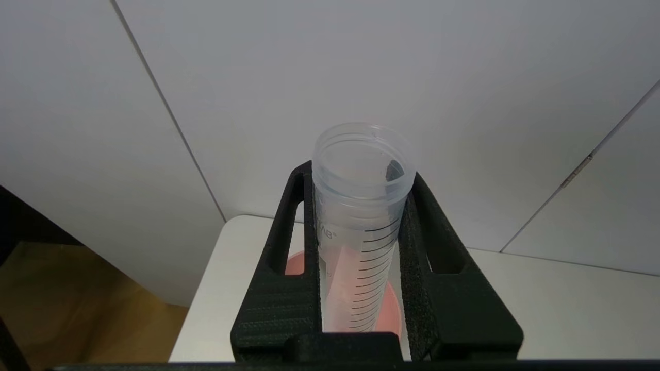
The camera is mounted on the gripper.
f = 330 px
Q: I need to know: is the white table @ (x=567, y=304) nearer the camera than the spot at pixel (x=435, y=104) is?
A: no
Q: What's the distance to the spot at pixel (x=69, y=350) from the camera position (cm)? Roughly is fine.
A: 110
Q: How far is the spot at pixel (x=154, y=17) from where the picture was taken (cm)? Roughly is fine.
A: 25
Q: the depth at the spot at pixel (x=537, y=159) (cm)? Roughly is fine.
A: 30
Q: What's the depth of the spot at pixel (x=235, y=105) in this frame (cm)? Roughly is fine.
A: 31
